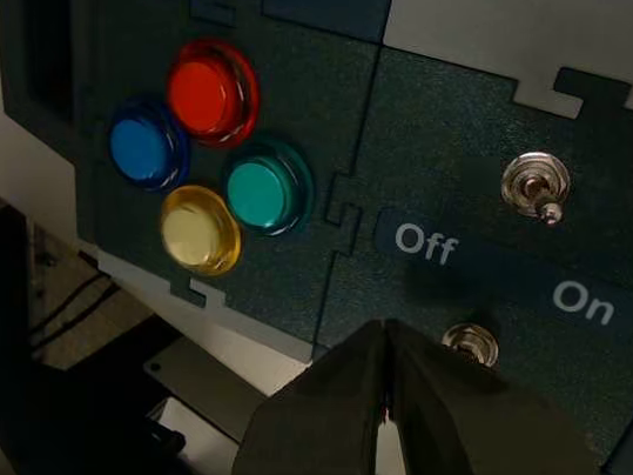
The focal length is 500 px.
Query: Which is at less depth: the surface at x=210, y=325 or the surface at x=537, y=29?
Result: The surface at x=537, y=29.
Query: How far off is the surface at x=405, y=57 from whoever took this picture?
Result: 13.3 centimeters.
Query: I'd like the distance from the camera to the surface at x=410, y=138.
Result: 13.9 centimeters.
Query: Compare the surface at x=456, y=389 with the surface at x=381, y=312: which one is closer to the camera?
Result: The surface at x=456, y=389.
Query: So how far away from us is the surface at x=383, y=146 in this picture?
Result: 14.4 centimeters.
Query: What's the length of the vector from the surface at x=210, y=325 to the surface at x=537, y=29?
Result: 25.4 centimeters.
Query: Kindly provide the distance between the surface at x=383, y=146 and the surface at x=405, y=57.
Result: 2.5 centimeters.
